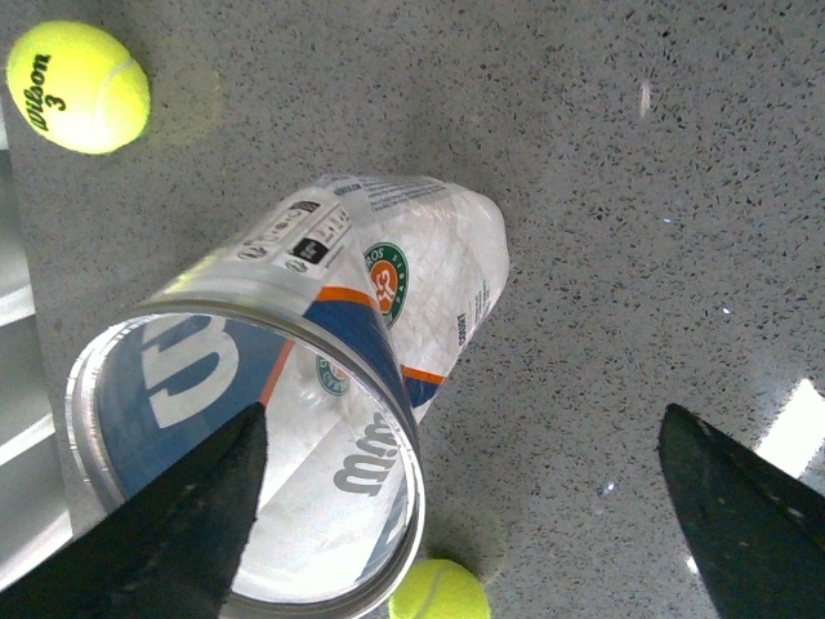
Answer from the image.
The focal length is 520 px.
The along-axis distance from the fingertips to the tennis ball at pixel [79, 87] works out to twenty-three centimetres.
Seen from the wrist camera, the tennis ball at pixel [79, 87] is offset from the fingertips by nineteen centimetres left.
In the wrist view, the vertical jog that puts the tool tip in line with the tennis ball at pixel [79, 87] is four centimetres up.
